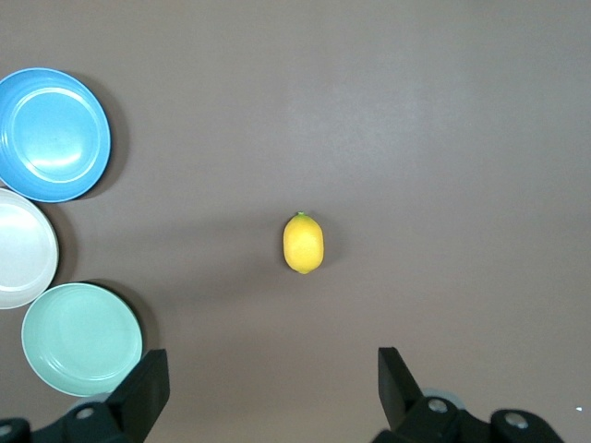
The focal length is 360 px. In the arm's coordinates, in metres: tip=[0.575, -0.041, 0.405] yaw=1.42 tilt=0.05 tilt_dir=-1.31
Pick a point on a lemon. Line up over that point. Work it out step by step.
Lemon: at (302, 234)
Going straight down, the gripper lands at: (299, 231)
Gap right in the picture ~ 0.005 m
Gap up in the picture ~ -0.005 m
Picture right, in the arm's axes = (cos(yaw), sin(yaw)) = (cos(1.42), sin(1.42)) = (0.150, 0.989)
Picture up, in the arm's axes = (-sin(yaw), cos(yaw)) = (-0.989, 0.150)
Move = gap right * picture right + gap up * picture up = 0.005 * (0.150, 0.989) + (-0.005) * (-0.989, 0.150) = (0.006, 0.004) m
New position = tip + move = (0.575, -0.041) + (0.006, 0.004) = (0.581, -0.037) m
Length of the move = sqrt(0.006**2 + 0.004**2) = 0.007 m
Lined up before moving (within 0.02 m)? 0.007 < 0.02, so yes
